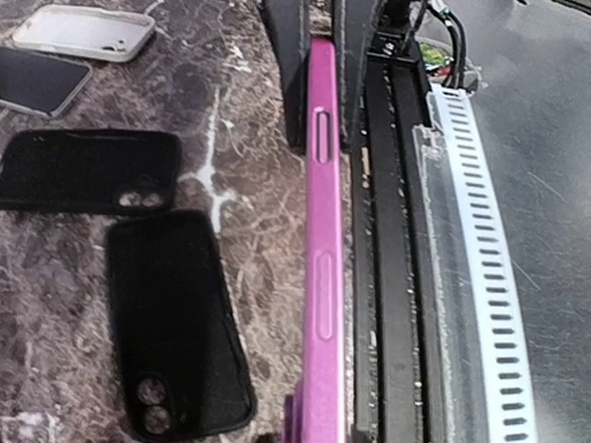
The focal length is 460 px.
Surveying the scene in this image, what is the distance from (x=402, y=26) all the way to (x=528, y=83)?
164mm

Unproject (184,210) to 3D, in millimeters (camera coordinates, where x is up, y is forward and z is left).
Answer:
(8, 315, 77)

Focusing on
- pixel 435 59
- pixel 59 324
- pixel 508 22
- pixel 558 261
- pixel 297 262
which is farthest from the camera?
pixel 508 22

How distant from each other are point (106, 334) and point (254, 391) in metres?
0.098

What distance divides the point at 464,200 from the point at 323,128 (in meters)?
0.284

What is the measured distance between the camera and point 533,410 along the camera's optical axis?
267mm

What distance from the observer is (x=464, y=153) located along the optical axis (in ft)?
1.284

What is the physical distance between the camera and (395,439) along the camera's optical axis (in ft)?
0.829

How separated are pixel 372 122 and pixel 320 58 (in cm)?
28.9

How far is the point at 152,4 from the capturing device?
0.471 metres

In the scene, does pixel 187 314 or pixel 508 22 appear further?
pixel 508 22

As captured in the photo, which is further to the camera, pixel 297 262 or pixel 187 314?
pixel 297 262

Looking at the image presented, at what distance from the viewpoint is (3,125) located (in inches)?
13.72

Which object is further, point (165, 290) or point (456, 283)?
point (456, 283)

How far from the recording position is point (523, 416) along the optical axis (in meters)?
0.264

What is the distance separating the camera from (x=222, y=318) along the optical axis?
0.280 m

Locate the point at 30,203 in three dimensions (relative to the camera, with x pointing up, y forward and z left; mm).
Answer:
(12, 304, 197)

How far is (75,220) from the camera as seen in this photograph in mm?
308

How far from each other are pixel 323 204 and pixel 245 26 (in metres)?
0.424

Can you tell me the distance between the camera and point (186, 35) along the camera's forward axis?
442mm

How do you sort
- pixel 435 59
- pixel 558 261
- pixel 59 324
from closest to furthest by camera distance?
pixel 59 324
pixel 558 261
pixel 435 59

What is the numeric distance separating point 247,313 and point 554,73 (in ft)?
1.584

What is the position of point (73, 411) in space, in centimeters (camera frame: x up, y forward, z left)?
(-11.3, 23.7, 13.2)
